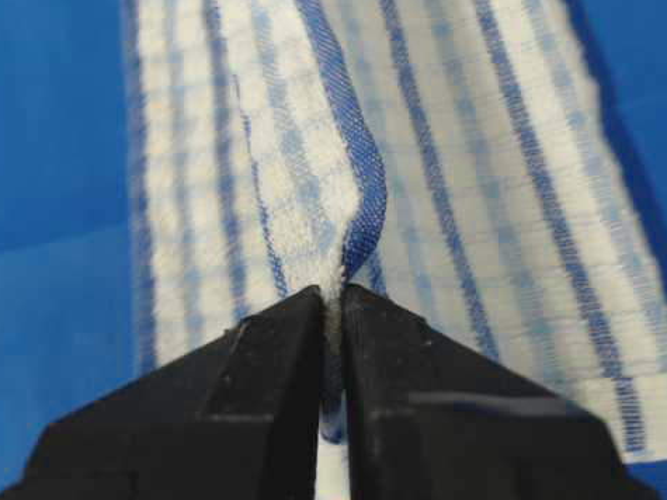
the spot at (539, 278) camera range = 8.8in
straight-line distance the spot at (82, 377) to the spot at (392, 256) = 3.5in
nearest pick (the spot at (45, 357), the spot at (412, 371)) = The spot at (412, 371)
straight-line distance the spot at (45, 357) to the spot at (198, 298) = 1.8in
